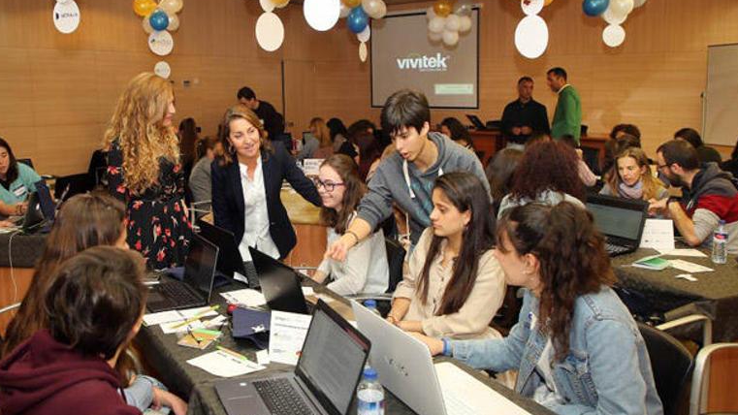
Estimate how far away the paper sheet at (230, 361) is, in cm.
229.9
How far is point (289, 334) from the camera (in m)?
2.414
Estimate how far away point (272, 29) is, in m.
6.902
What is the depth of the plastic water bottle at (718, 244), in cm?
358.2
